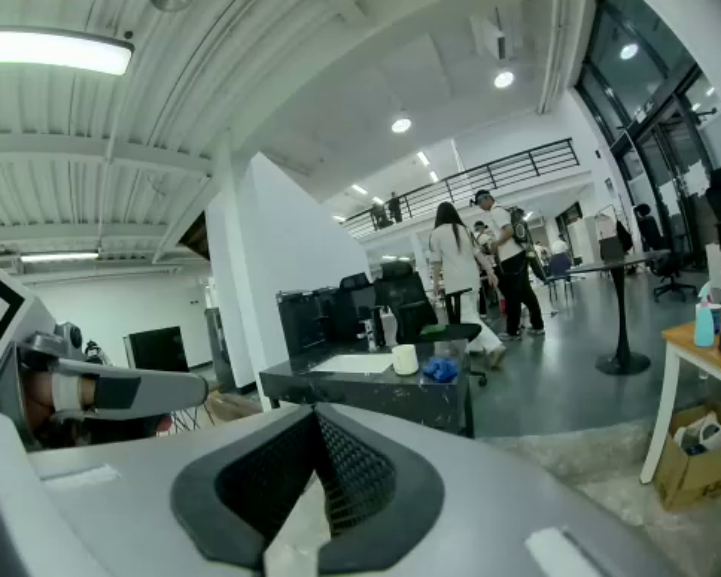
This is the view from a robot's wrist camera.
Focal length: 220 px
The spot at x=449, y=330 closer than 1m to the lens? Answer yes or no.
No.
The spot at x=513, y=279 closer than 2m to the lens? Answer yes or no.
No.
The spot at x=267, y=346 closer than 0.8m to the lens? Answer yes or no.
No.
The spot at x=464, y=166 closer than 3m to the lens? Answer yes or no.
No.
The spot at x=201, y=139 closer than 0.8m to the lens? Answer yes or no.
No.
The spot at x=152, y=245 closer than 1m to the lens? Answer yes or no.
No.
